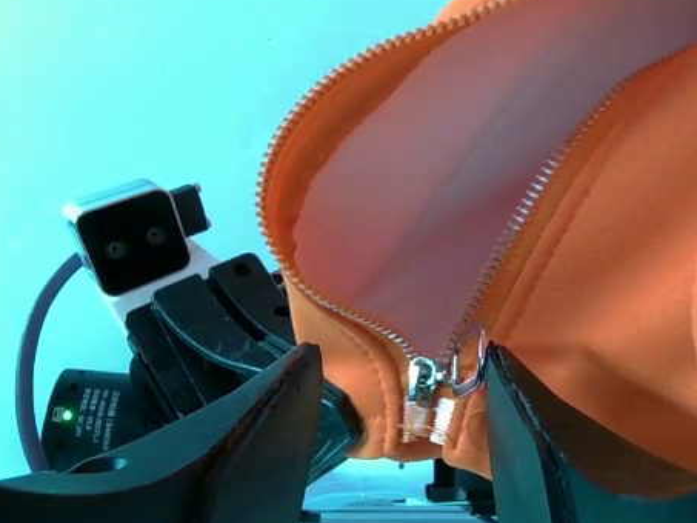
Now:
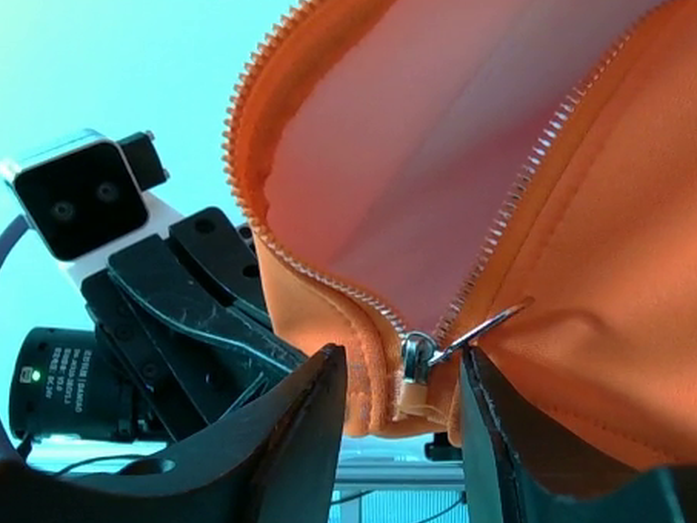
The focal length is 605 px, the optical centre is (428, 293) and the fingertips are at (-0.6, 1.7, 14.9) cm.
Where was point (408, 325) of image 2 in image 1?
[418, 352]
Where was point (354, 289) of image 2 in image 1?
[369, 319]
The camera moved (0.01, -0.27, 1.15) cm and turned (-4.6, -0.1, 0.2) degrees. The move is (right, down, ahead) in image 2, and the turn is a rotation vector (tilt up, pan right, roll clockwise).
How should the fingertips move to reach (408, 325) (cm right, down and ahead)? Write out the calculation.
Match in image 1: (418, 352)
Lens distortion: too large to triangulate
Depth by eye: about 15.9 cm
Right of the camera = (x - centre x) * depth / focal length = (408 - 428) * 15.9 / 605 = -0.5 cm
Down from the camera = (y - centre y) * depth / focal length = (325 - 293) * 15.9 / 605 = 0.8 cm
From the fingertips = (right, down, depth) - fingertips = (-0.5, 0.8, 15.9) - (-0.6, 1.7, 14.9) = (0.1, -0.9, 1.0) cm
If I closed now, would that point be between the fingertips? maybe
